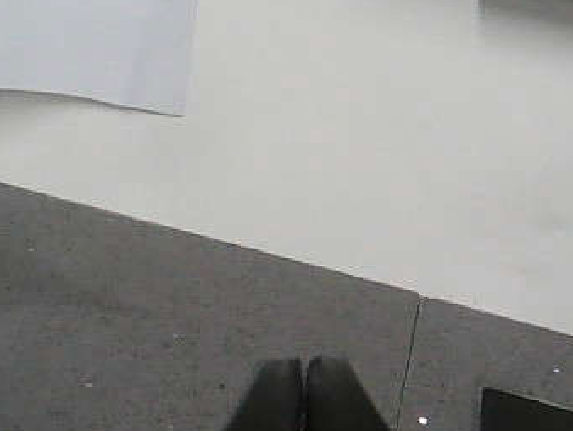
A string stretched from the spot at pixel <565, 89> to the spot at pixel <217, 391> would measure 346 mm.
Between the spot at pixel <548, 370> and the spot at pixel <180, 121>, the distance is 375 mm.
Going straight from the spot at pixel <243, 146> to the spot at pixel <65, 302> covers 197 mm.
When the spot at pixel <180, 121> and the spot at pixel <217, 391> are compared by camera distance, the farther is the spot at pixel <180, 121>.
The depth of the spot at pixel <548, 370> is 689 mm.
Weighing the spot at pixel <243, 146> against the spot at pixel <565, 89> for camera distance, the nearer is the spot at pixel <565, 89>.
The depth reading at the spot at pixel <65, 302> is 680 mm.
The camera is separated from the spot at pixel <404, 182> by 710 mm.
